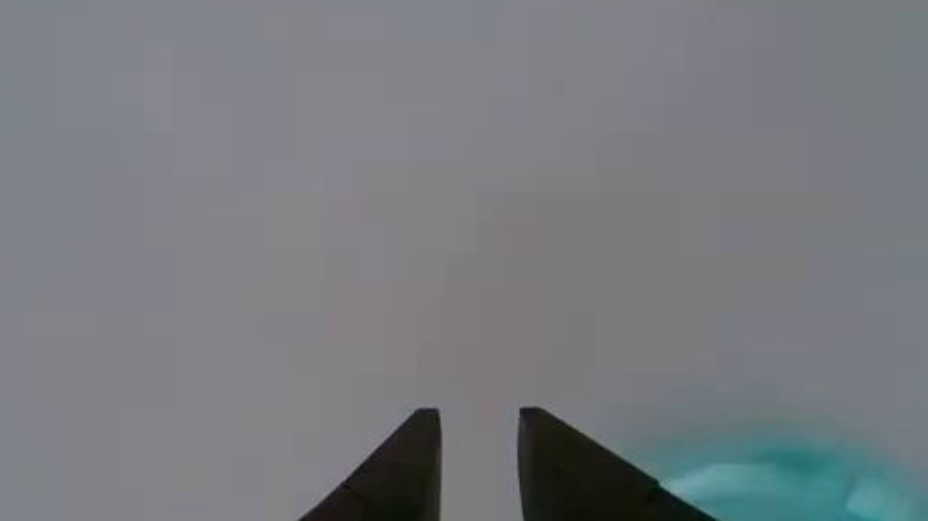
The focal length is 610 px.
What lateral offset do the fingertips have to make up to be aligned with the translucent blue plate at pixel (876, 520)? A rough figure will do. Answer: Right: 15 centimetres
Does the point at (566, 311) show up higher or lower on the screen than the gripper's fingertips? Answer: Higher
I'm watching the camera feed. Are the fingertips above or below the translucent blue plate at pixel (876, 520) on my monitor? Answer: Above
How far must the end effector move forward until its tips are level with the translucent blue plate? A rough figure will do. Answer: 8 centimetres
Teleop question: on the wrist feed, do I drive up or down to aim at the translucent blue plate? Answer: Down
